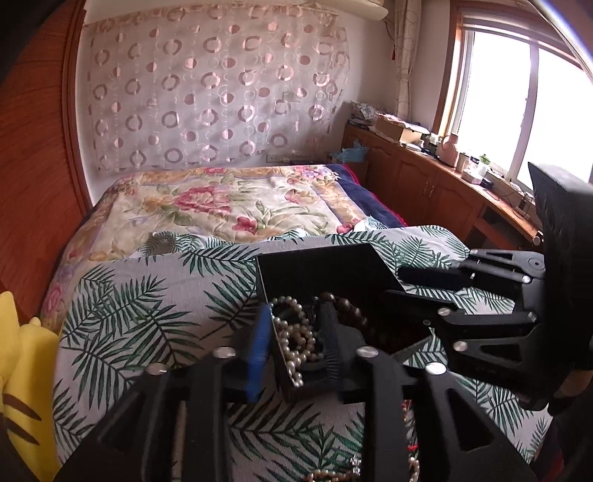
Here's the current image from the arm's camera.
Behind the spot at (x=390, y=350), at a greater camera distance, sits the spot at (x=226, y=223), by 63 centimeters.
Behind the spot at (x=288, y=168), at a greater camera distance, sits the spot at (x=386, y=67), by 26 centimeters.
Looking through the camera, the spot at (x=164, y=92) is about 122 centimeters away.
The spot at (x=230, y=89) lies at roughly 142 centimeters from the camera.
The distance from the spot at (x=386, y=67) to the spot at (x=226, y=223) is 221 centimeters.
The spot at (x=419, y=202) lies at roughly 138 centimeters from the camera.
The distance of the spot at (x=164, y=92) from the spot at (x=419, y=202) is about 208 centimeters.
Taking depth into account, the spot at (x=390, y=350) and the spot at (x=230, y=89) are 195 centimeters apart.
